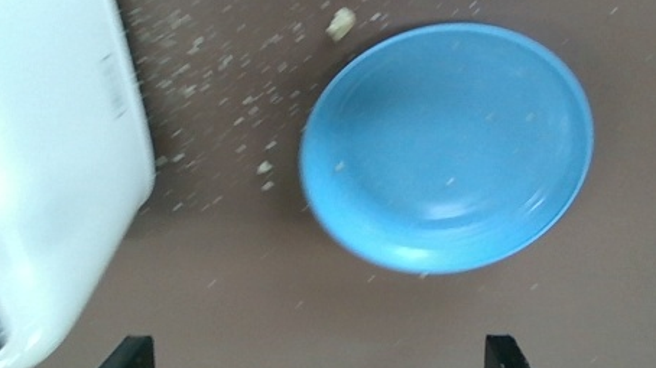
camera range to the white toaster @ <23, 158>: 24 centimeters
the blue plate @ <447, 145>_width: 20 centimeters
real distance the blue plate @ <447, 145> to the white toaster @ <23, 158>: 26 centimeters
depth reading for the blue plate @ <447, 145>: 40 centimeters
